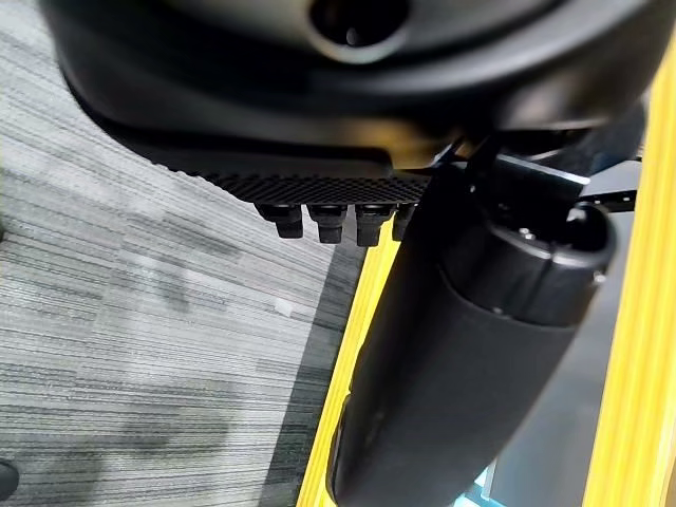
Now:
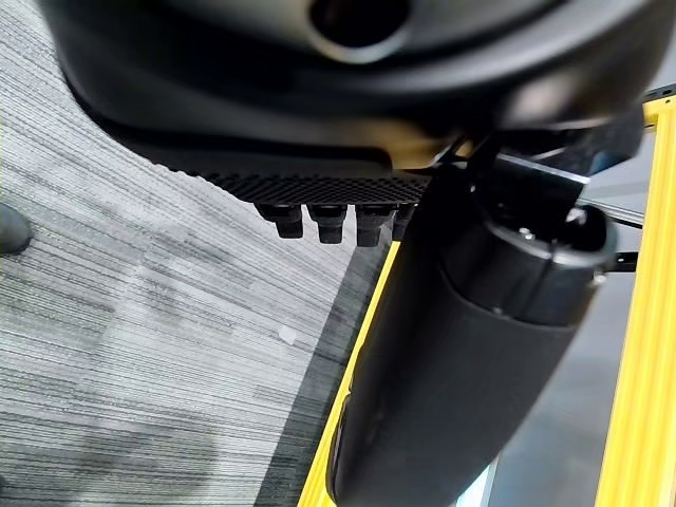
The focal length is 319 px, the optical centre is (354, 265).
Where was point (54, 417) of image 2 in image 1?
[59, 406]
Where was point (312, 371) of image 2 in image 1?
[312, 341]
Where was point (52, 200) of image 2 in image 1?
[18, 189]
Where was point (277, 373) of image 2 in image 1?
[277, 345]
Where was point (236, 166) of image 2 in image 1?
on the gripper
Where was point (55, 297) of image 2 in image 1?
[39, 289]
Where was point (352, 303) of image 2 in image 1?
[347, 270]
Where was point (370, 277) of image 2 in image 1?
hidden
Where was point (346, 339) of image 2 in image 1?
[345, 306]
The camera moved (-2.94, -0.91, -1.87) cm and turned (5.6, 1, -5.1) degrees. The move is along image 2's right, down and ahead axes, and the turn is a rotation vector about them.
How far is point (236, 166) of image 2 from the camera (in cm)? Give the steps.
In image 1: it moves with the camera, so can't triangulate
Estimated depth ~ 6.8 cm
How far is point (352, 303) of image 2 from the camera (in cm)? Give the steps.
In image 1: (347, 270)
Lens distortion: small
Corrected for the turn = (347, 270) rotated by (-5.6, -1, 5.1) degrees = (340, 300)
Disparity in x = 340 - 352 = -12 px
Pixels from centre = 340 - 354 = -14 px
Depth = (focal length * move right - pixels from centre * move ahead) / disparity = (319 * (-2.94) - (-14) * (-1.87)) / (-12) = (-937.86 - 26.18) / (-12) = -964.04 / (-12) = 80.3 cm
